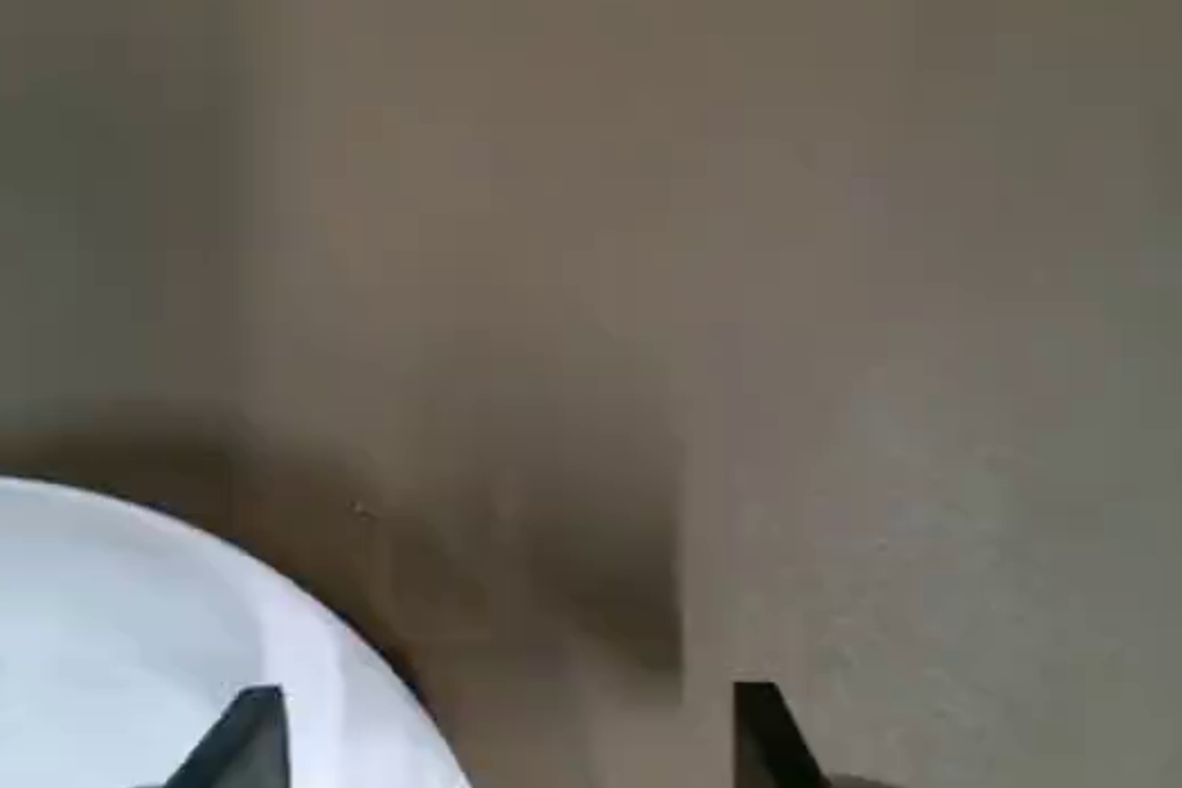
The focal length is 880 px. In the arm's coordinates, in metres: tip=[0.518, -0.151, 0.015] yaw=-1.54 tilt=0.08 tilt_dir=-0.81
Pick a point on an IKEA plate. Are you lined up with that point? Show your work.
IKEA plate: at (68, 710)
Spot straight below the gripper: (518, 676)
Gap right in the image: about -0.085 m
Gap up in the image: about -0.003 m
Image right, in the arm's axes = (cos(yaw), sin(yaw)) = (cos(-1.54), sin(-1.54)) = (0.031, -1.000)
Image up, in the arm's axes = (-sin(yaw), cos(yaw)) = (1.000, 0.031)
Move = gap right * image right + gap up * image up = -0.085 * (0.031, -1.000) + (-0.003) * (1.000, 0.031) = (-0.006, 0.085) m
New position = tip + move = (0.518, -0.151) + (-0.006, 0.085) = (0.512, -0.066) m
Distance to move = sqrt((-0.006)^2 + 0.085^2) = 0.085 m
Lined up (within 0.02 m)? 0.085 >= 0.02, so no
